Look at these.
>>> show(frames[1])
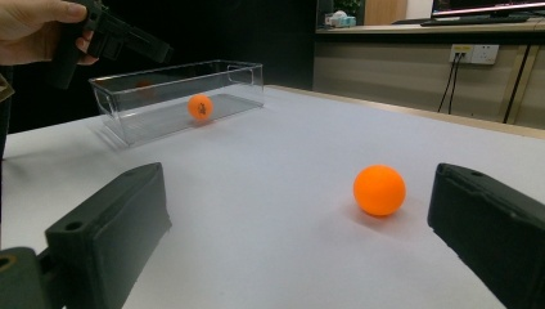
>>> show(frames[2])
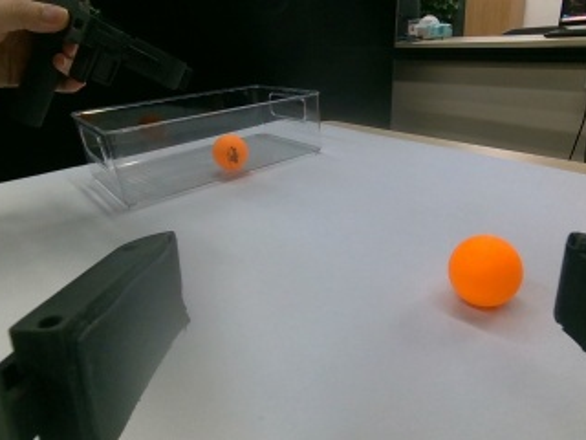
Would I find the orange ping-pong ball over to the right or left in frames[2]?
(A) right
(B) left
A
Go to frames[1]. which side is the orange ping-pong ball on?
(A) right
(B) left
A
